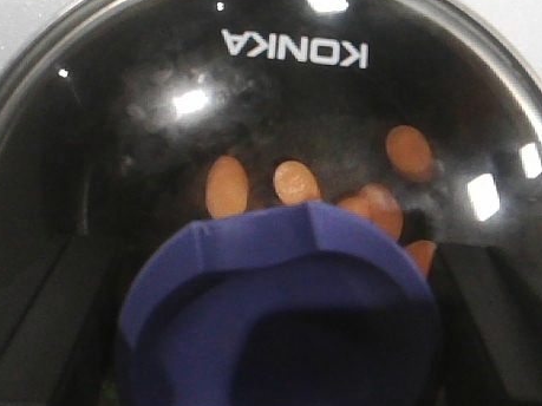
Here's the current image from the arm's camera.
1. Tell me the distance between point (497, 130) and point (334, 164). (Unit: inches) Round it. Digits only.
3
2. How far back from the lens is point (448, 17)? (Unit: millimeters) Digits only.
141
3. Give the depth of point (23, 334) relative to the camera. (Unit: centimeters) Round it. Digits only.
8
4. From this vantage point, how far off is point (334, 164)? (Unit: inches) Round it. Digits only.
9
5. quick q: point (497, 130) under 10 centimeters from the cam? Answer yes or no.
No.
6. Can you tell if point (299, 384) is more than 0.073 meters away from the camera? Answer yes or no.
Yes.
